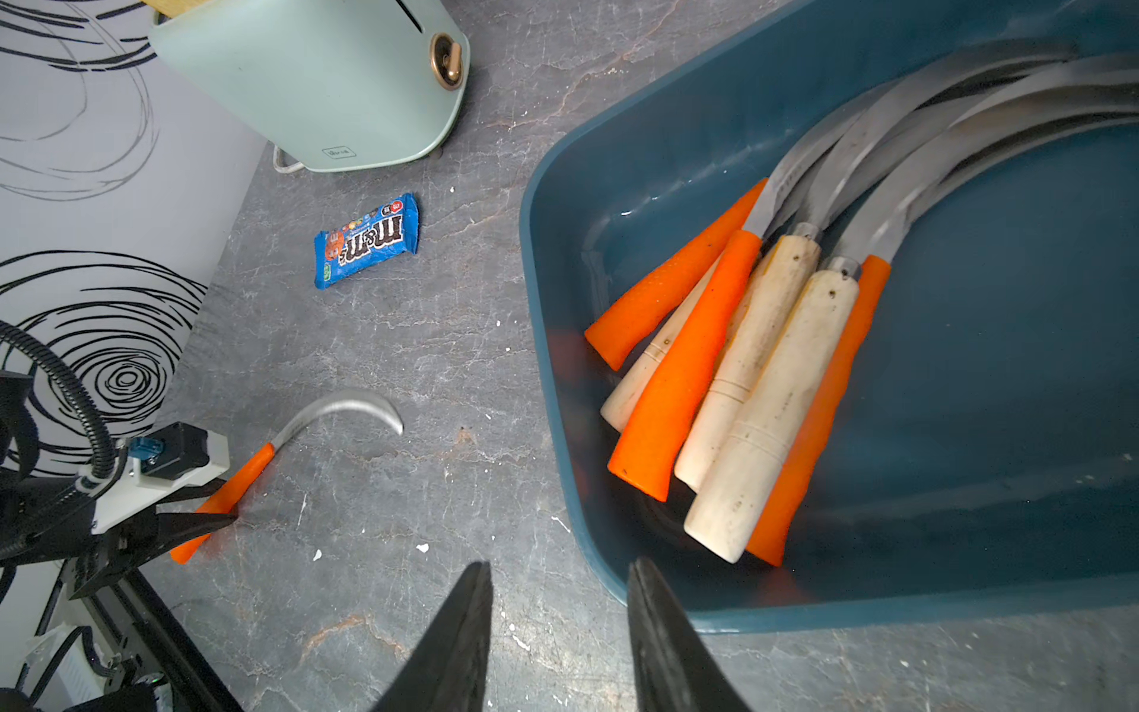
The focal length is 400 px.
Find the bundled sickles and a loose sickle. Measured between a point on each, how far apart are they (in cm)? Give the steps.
Bundled sickles: pixel (740, 370), depth ~ 19.2 cm
Loose sickle: pixel (247, 472), depth ~ 39.8 cm
Offset across the image ~ 41.1 cm
Depth offset = 39.8 - 19.2 = 20.6 cm
Straight-line distance = sqrt(offset across the image**2 + depth offset**2) = sqrt(41.1**2 + 20.6**2) = 46.0 cm
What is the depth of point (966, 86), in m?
0.207
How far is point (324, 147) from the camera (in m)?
0.390
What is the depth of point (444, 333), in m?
0.340
